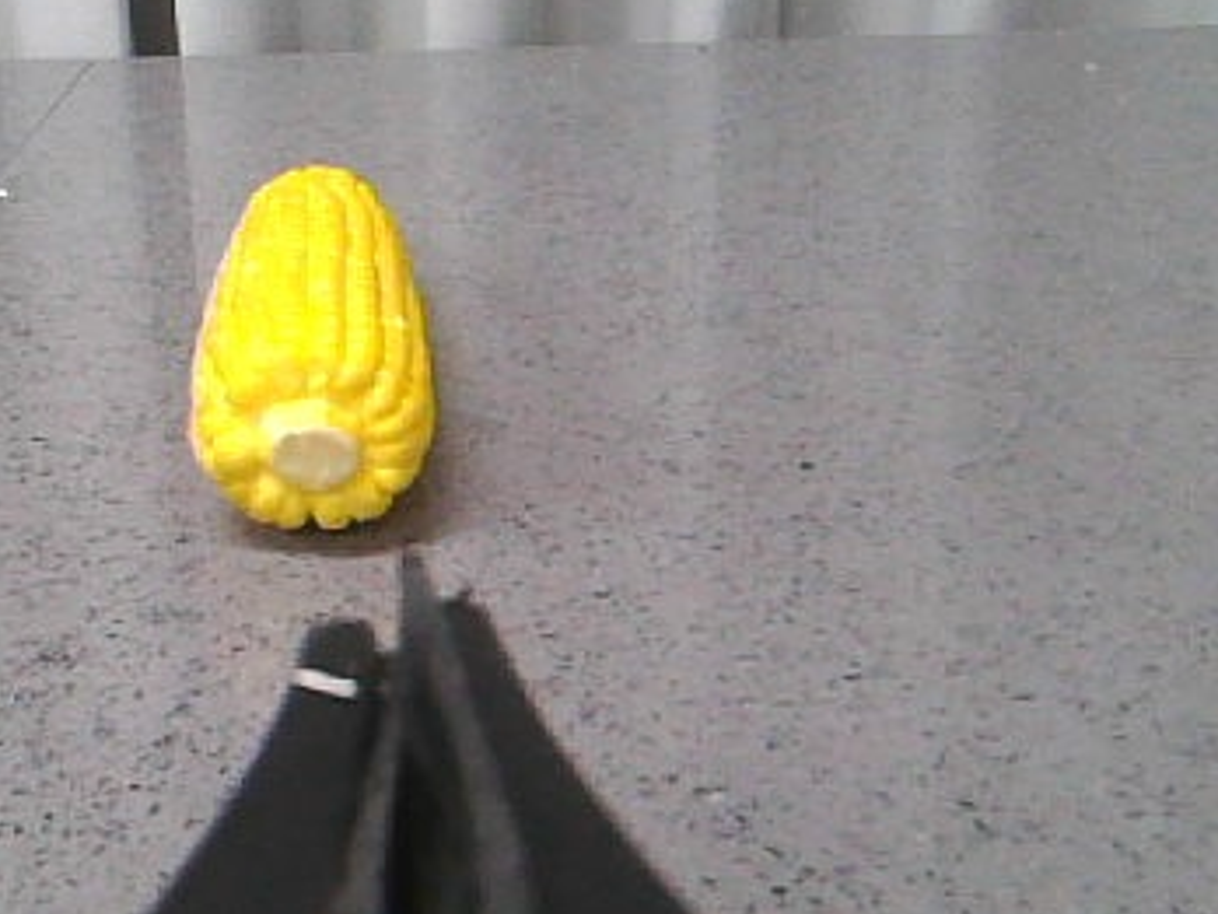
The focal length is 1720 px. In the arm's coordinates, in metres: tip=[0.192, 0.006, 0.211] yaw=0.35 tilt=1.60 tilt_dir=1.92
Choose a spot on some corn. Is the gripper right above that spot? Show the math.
Corn: pixel (309, 369)
Spot straight below the gripper: below the image
Offset right in the image ~ -0.023 m
Offset up in the image ~ 0.217 m
Image right, in the arm's axes = (cos(yaw), sin(yaw)) = (cos(0.35), sin(0.35)) = (0.939, 0.343)
Image up, in the arm's axes = (-sin(yaw), cos(yaw)) = (-0.343, 0.939)
Move = offset right * image right + offset up * image up = -0.023 * (0.939, 0.343) + 0.217 * (-0.343, 0.939) = (-0.096, 0.196) m
New position = tip + move = (0.192, 0.006) + (-0.096, 0.196) = (0.096, 0.202) m
Length of the move = sqrt((-0.096)**2 + 0.196**2) = 0.218 m
Lined up (within 0.02 m)? 0.218 >= 0.02, so no
